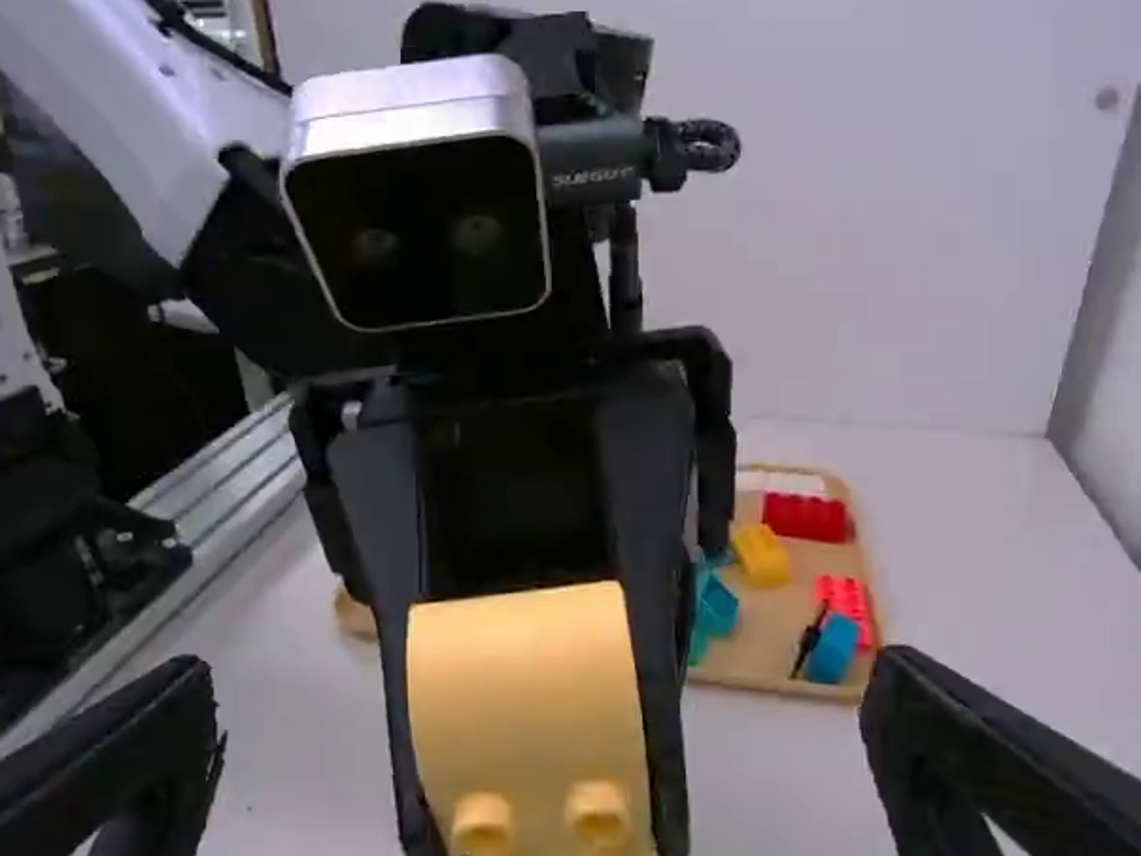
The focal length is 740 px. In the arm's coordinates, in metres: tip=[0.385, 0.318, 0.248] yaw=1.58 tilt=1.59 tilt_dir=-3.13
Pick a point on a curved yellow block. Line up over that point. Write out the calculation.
Curved yellow block: pixel (524, 703)
Spot straight below the gripper: (546, 745)
Error right in the picture ≈ -0.003 m
Error up in the picture ≈ 0.004 m
Picture right, in the arm's axes = (cos(yaw), sin(yaw)) = (cos(1.58), sin(1.58)) = (-0.009, 1.000)
Picture up, in the arm's axes = (-sin(yaw), cos(yaw)) = (-1.000, -0.009)
Move = error right × picture right + error up × picture up = -0.003 × (-0.009, 1.000) + 0.004 × (-1.000, -0.009) = (-0.004, -0.003) m
Goal = tip + move = (0.385, 0.318) + (-0.004, -0.003) = (0.381, 0.315) m
Distance to move = √((-0.004)² + (-0.003)²) = 0.005 m
Lined up before the move (within 0.02 m)? 0.005 < 0.02, so yes
